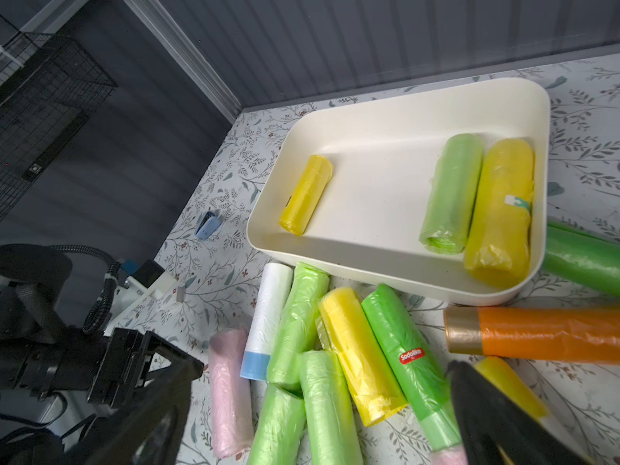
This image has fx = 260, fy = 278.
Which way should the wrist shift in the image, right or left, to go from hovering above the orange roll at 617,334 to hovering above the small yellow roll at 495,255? Left.
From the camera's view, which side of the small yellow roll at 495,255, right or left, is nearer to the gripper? Left.
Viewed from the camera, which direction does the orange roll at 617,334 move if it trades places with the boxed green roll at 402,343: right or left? Left.
